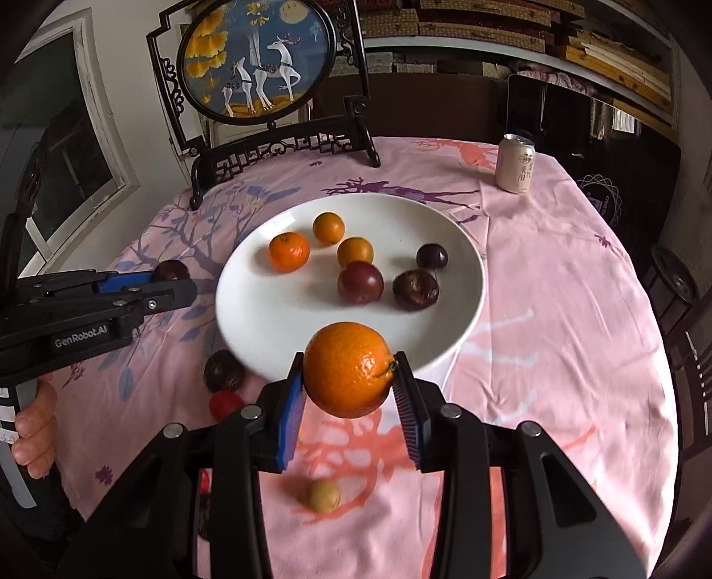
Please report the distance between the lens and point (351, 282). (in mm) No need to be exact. 233 mm.
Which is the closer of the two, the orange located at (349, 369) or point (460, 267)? The orange located at (349, 369).
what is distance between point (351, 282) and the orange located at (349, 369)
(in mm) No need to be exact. 140 mm.
